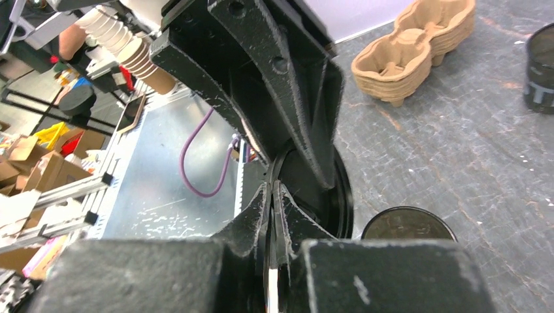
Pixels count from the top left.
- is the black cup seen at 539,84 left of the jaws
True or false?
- False.
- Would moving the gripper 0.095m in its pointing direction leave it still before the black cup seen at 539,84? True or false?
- True.
